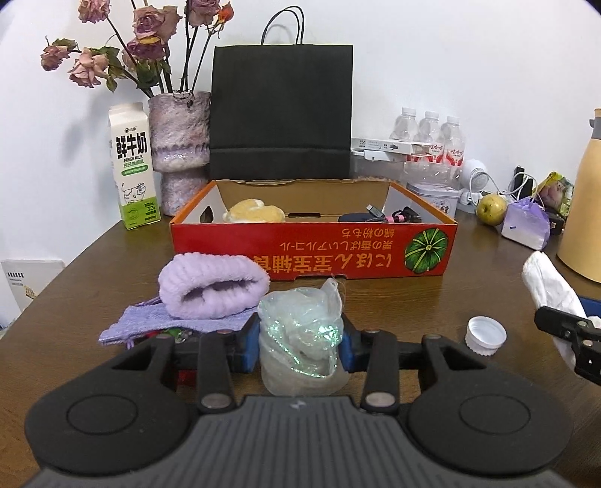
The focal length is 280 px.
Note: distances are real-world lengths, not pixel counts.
d(the spot at <350, 91>, the spot at <255, 276>): 37.4cm
viewer distance to the spot at <286, 335>: 12.4cm
estimated depth of the spot at <467, 253>: 38.9cm
